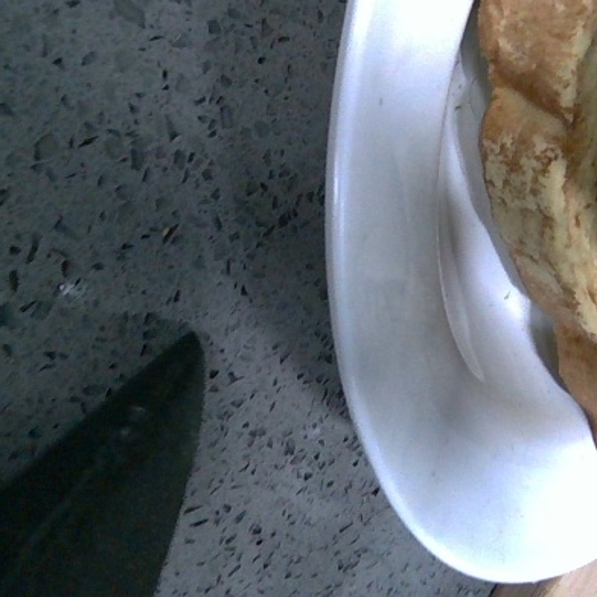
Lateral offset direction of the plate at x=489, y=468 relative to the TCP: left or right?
Right
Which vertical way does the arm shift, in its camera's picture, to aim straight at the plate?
Down
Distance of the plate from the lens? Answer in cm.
11.7 centimeters
